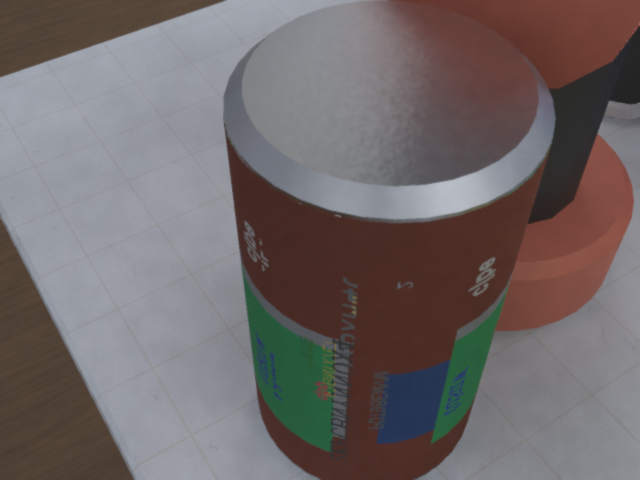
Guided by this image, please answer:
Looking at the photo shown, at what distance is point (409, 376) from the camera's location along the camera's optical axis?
6.86 inches

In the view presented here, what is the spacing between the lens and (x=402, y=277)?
0.479ft

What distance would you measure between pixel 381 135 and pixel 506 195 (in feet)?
0.082

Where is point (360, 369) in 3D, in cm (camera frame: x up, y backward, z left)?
(-2.9, -17.1, -0.9)

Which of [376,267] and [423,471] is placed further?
[423,471]

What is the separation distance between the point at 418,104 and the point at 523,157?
2.2cm

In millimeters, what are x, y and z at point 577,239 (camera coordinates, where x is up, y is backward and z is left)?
(0, -241, -80)

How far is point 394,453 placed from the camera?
20.3 cm

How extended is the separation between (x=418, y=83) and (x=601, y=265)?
124 mm

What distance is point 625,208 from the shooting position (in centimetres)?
25.1

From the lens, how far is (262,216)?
150mm

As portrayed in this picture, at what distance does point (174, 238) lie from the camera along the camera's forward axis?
11.31 inches

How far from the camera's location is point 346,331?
16.1cm

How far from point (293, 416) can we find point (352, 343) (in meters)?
0.047

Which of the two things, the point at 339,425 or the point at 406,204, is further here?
the point at 339,425

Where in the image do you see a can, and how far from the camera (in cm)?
[379,225], 13.5 cm

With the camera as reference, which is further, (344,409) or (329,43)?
(344,409)

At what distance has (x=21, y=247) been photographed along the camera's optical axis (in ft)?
0.938
